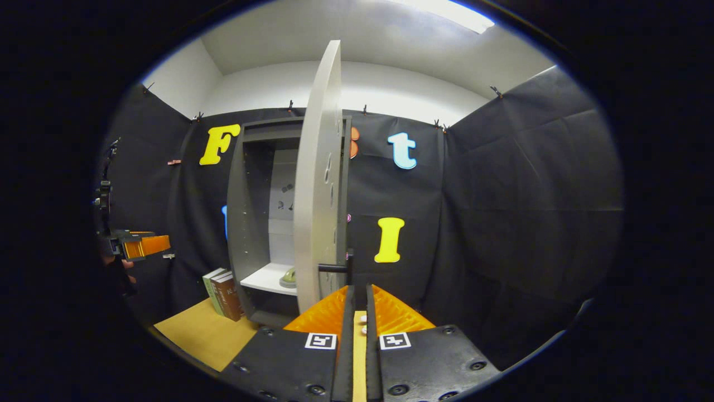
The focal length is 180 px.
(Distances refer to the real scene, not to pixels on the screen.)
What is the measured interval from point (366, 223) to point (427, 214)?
424 millimetres

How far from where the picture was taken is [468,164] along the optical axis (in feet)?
2.992

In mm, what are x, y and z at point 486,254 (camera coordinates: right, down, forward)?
(654, 283, 716)

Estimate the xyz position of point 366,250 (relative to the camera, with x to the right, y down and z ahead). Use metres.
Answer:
(0.048, 0.305, 1.027)

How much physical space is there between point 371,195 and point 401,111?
81.0cm

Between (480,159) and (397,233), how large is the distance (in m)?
0.713

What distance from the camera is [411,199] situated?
3.630ft

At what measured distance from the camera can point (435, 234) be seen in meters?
1.134

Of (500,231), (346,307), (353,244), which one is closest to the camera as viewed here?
(346,307)

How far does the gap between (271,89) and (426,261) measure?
1.695 m

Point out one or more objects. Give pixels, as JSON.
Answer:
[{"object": "table", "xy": [201, 335]}, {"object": "black door handle", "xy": [337, 268]}]

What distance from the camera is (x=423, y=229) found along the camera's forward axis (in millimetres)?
1117

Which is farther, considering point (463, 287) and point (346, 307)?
point (463, 287)

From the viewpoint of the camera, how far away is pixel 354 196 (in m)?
1.020

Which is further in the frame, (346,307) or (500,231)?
(500,231)

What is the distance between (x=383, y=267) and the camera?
105.1 cm

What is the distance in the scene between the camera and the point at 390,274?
1.060 metres

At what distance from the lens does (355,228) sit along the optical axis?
3.326 feet
